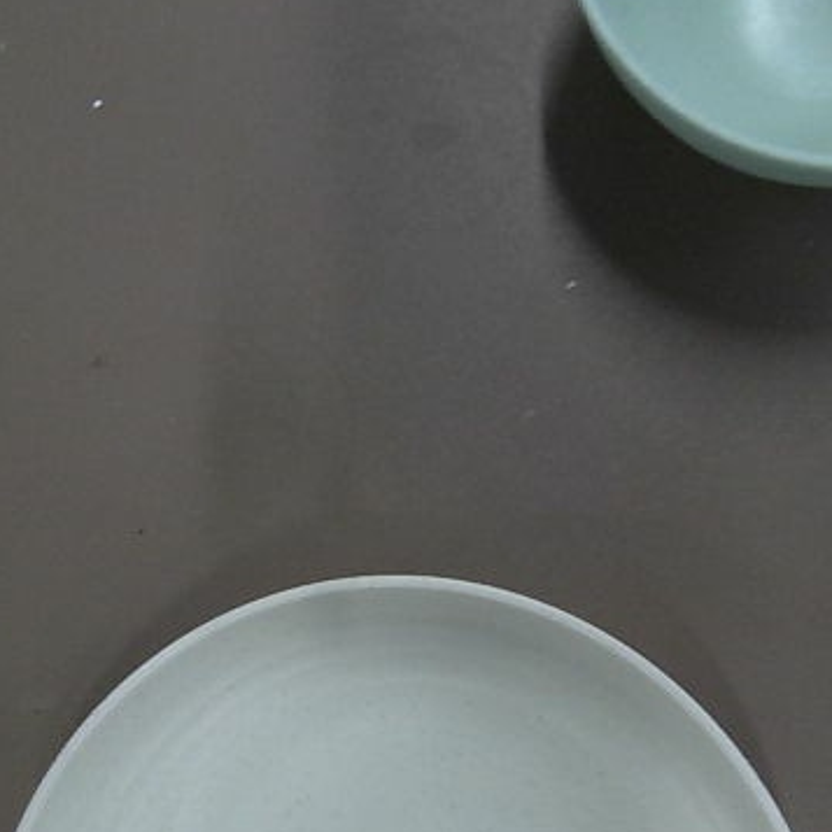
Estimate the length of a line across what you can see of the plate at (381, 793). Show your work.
True size ≈ 15.3 cm
Edges: (36, 794), (767, 794)
Size in pixels = 767 − 36 = 731 px
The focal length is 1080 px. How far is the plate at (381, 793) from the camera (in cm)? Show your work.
Depth = focal length × true size ÷ size in pixels = 1080 × 15.3 ÷ 731 = 22.6 cm
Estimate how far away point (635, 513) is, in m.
0.249
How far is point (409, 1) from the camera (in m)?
0.270
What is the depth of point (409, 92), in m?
0.267
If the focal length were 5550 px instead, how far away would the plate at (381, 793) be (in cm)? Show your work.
Depth = focal length × true size ÷ size in pixels = 5550 × 15.3 ÷ 731 = 116.2 cm
